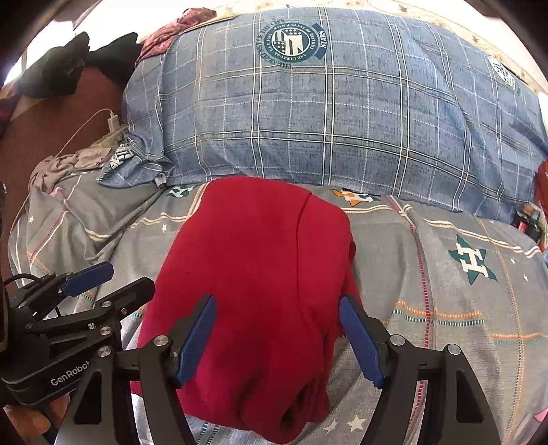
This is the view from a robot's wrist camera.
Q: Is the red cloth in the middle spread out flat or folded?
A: It is loosely folded into a bundle.
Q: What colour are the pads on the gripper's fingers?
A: Dark blue
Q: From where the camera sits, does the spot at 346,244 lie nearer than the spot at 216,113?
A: yes
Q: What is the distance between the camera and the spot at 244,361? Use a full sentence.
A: From where the picture was taken, the spot at 244,361 is about 128mm away.
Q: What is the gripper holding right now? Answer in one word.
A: Nothing
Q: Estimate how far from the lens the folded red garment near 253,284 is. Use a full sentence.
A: Relative to the camera, the folded red garment near 253,284 sits at a depth of 170mm.
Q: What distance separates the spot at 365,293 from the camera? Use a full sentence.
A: In camera coordinates, the spot at 365,293 has a depth of 212mm.
